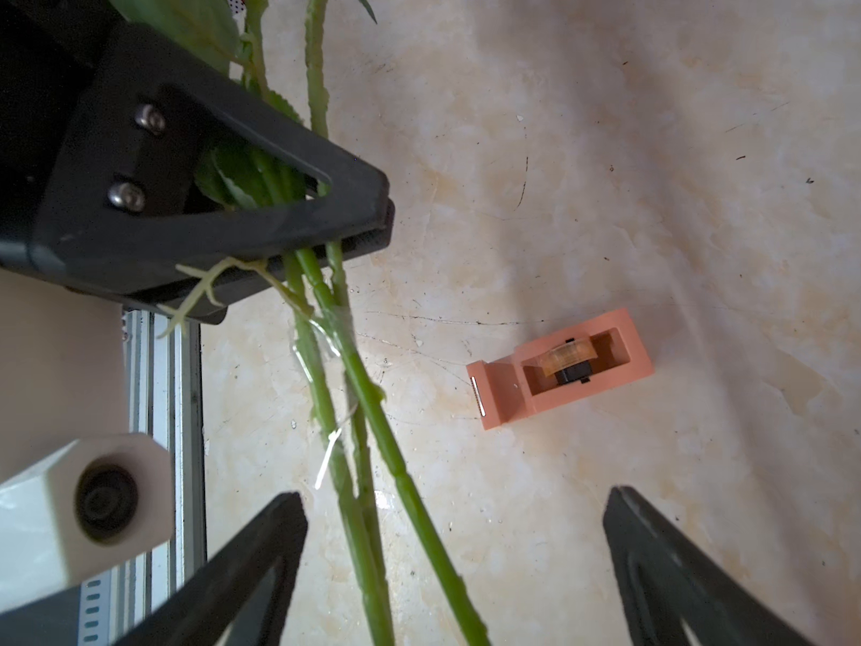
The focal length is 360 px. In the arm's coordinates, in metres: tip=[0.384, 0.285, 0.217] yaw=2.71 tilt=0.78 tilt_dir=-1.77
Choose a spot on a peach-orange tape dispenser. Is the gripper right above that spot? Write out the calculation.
Peach-orange tape dispenser: at (592, 357)
Spot straight below the gripper: (509, 463)
Error right in the picture ≈ 0.061 m
Error up in the picture ≈ 0.067 m
Picture right, in the arm's axes = (cos(yaw), sin(yaw)) = (cos(2.71), sin(2.71)) = (-0.908, 0.418)
Picture up, in the arm's axes = (-sin(yaw), cos(yaw)) = (-0.418, -0.908)
Move = error right · picture right + error up · picture up = 0.061 · (-0.908, 0.418) + 0.067 · (-0.418, -0.908) = (-0.083, -0.035) m
New position = tip + move = (0.384, 0.285) + (-0.083, -0.035) = (0.301, 0.250) m
Length of the move = √((-0.083)² + (-0.035)²) = 0.090 m
Lined up (within 0.02 m)? 0.090 ≥ 0.02, so no
